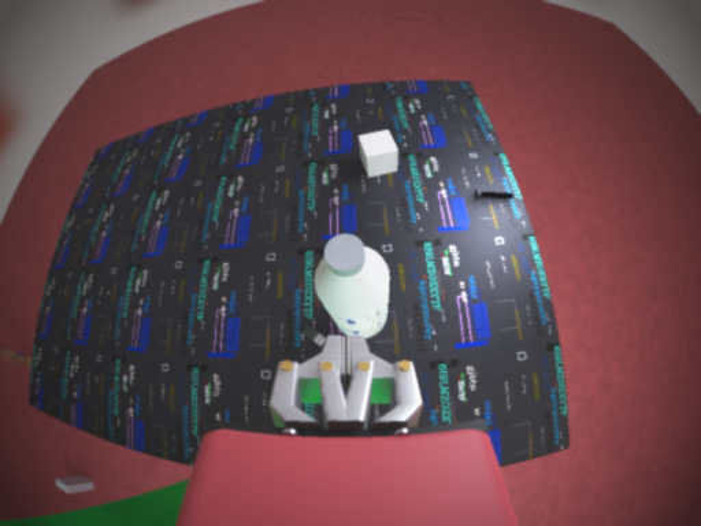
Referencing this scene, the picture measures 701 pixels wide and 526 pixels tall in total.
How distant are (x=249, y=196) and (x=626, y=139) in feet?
8.64

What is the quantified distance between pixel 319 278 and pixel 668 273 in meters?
2.10

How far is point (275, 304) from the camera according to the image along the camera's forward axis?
408 mm

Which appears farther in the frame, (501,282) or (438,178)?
(438,178)

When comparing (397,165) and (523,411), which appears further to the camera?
(397,165)

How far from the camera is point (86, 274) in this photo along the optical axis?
18.44 inches

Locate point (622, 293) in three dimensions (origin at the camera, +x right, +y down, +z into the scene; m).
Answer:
(1.385, 0.157, 1.131)

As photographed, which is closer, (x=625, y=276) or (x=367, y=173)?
(x=367, y=173)

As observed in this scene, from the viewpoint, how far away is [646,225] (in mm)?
1254

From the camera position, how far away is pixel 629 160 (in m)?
1.45

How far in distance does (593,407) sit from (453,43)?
277.4cm

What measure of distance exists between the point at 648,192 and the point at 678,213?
0.34 meters

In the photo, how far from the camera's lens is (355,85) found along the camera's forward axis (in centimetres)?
58.6

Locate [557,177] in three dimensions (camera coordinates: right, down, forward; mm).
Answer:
(1184, -488, 1433)

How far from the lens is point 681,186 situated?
133.1 cm

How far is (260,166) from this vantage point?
0.51 metres

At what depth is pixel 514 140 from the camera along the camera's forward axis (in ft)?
5.12

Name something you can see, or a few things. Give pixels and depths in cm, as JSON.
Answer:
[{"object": "block", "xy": [378, 152], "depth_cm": 43.5}, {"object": "plug", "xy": [314, 334], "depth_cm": 37.7}, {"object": "bolt", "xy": [492, 195], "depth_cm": 43.2}, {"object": "bottle", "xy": [353, 288], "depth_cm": 24.5}]
